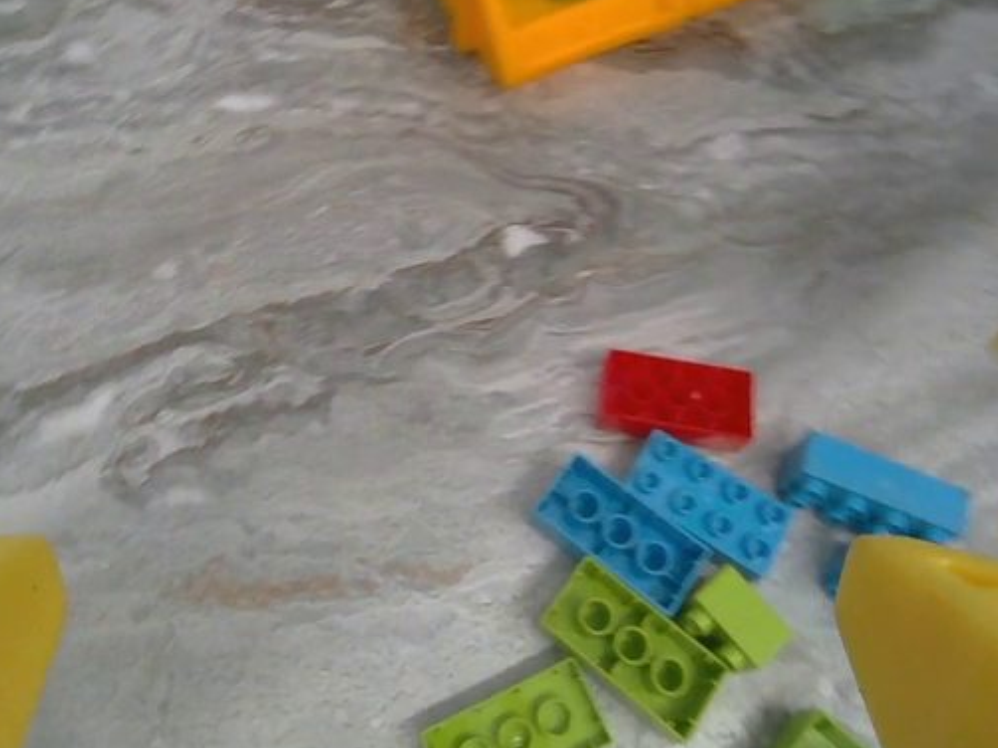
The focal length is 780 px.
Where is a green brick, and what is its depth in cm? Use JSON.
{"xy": [543, 719], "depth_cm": 28.6}
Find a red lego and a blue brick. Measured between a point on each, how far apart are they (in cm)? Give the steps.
Red lego: at (698, 404), depth ≈ 33.5 cm
Blue brick: at (589, 510), depth ≈ 31.9 cm
Gap across the image ≈ 6.5 cm
Depth gap = 33.5 − 31.9 = 1.6 cm
Total distance = √(gap across the image² + depth gap²) = √(6.5² + 1.6²) = 6.7 cm
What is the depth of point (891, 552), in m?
0.084
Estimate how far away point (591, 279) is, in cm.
38.9
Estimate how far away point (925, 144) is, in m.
0.432
